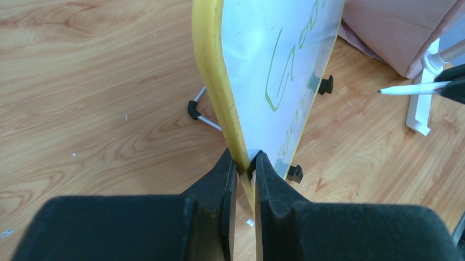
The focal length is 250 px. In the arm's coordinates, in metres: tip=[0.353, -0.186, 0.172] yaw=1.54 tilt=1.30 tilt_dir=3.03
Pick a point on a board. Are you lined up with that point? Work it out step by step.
Board: at (265, 27)
Going straight down, the gripper lands at: (245, 156)
Offset right in the picture ≈ -0.014 m, after correcting for the viewing angle (in raw pixels, the point is right of the landing spot)
Offset up in the picture ≈ 0.036 m
Picture right, in the arm's axes = (cos(yaw), sin(yaw)) = (cos(1.54), sin(1.54)) = (0.031, 1.000)
Picture up, in the arm's axes = (-sin(yaw), cos(yaw)) = (-1.000, 0.031)
Move = offset right × picture right + offset up × picture up = -0.014 × (0.031, 1.000) + 0.036 × (-1.000, 0.031) = (-0.036, -0.013) m
New position = tip + move = (0.353, -0.186) + (-0.036, -0.013) = (0.317, -0.199) m
Length of the move = √((-0.036)² + (-0.013)²) = 0.038 m
Lined up (within 0.02 m)? 0.038 ≥ 0.02, so no
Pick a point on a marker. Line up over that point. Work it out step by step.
Marker: at (430, 88)
Going straight down, the gripper lands at: (245, 156)
Offset right in the picture ≈ 0.149 m
Offset up in the picture ≈ 0.069 m
Picture right, in the arm's axes = (cos(yaw), sin(yaw)) = (cos(1.54), sin(1.54)) = (0.031, 1.000)
Picture up, in the arm's axes = (-sin(yaw), cos(yaw)) = (-1.000, 0.031)
Move = offset right × picture right + offset up × picture up = 0.149 × (0.031, 1.000) + 0.069 × (-1.000, 0.031) = (-0.064, 0.151) m
New position = tip + move = (0.353, -0.186) + (-0.064, 0.151) = (0.289, -0.035) m
Length of the move = √((-0.064)² + 0.151²) = 0.164 m
Lined up before moving (within 0.02 m)? 0.164 ≥ 0.02, so no
